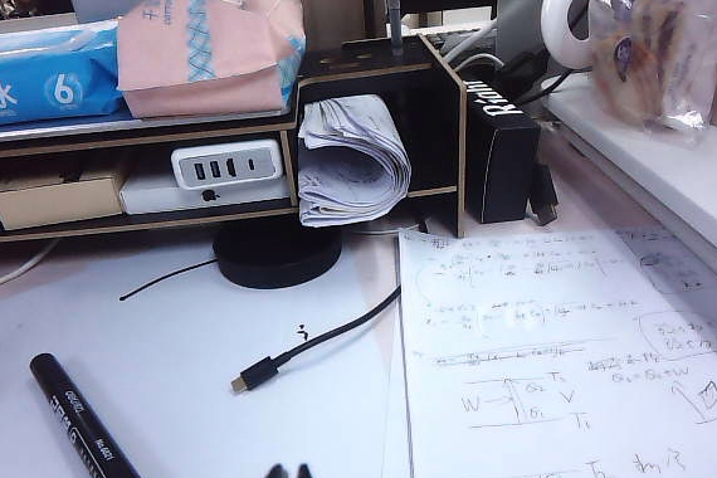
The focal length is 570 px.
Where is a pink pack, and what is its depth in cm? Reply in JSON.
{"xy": [213, 47], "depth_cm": 37.7}
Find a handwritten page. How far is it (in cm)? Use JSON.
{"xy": [574, 359], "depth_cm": 32.3}
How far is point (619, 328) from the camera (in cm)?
34.1
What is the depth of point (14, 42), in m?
0.44
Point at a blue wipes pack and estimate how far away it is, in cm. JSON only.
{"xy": [45, 74], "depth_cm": 38.7}
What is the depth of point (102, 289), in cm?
43.2
